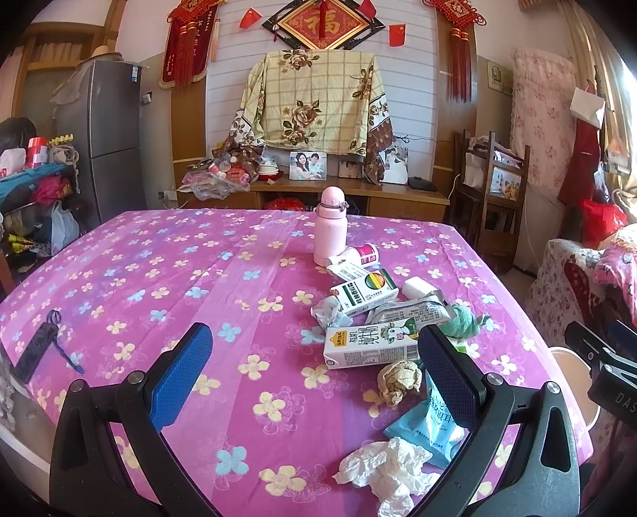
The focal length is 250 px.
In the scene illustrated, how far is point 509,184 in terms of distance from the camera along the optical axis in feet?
3.865

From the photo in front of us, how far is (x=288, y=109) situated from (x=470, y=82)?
1.425 metres

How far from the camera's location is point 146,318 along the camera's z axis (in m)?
0.354

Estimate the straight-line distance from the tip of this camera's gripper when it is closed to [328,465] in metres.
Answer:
0.182

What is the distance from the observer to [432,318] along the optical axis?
30.4 cm

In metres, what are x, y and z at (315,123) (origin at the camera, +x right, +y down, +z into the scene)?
(-0.001, -0.917, 1.463)

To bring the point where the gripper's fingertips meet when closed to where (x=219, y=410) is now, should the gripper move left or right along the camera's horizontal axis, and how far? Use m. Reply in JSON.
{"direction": "left", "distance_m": 0.112}

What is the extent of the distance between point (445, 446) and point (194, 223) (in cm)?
86.6

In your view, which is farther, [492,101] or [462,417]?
[492,101]

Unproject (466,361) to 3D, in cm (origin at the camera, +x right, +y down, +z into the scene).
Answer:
(5.8, 3.9, 7.6)

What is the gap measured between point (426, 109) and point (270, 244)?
164.8cm

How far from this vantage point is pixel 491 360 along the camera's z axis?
0.289 m

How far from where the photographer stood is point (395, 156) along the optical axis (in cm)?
161.8

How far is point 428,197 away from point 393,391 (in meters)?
1.452

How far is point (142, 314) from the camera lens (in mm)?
361

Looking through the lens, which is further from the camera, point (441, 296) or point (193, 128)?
point (193, 128)

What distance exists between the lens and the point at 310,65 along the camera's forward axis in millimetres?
1252

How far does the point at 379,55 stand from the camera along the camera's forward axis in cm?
125.7

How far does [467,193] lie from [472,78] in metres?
1.007

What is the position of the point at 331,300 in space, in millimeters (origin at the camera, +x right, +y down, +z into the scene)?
(25, 63, 372)

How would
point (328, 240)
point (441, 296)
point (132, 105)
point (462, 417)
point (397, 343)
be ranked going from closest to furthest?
point (462, 417) → point (397, 343) → point (441, 296) → point (328, 240) → point (132, 105)

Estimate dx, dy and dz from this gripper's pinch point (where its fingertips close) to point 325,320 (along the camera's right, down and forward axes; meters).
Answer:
(0.015, 0.055, 0.229)

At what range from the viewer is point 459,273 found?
52.0 cm

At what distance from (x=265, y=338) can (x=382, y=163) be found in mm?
1515

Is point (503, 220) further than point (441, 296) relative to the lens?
Yes

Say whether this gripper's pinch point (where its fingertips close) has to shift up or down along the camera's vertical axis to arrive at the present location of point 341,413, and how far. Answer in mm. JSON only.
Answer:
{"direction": "down", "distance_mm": 142}

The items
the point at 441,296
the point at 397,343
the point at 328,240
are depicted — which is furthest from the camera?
the point at 328,240
